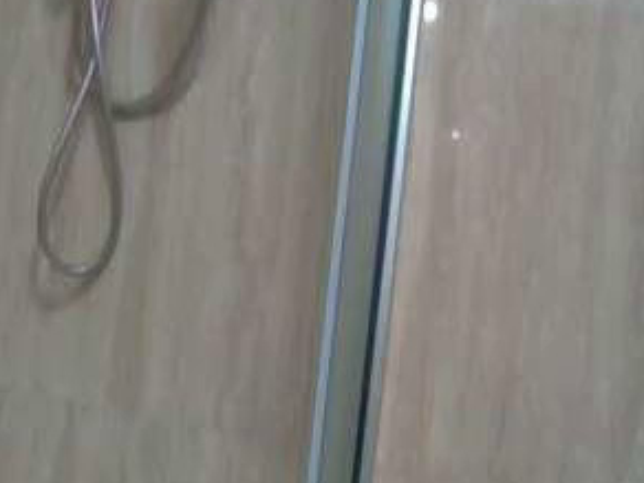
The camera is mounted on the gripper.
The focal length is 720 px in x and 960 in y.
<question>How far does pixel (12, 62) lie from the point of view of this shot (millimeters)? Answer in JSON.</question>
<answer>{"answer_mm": 1129}</answer>
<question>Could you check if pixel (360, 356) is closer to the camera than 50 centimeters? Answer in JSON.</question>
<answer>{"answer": false}</answer>
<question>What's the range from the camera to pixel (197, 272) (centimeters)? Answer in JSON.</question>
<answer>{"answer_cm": 109.7}</answer>
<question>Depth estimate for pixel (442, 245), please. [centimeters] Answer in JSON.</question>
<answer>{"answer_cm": 109.5}</answer>
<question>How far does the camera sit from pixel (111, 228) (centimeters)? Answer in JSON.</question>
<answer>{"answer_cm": 110.4}</answer>
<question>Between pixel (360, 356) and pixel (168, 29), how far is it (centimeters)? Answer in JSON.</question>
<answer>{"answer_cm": 59.5}</answer>
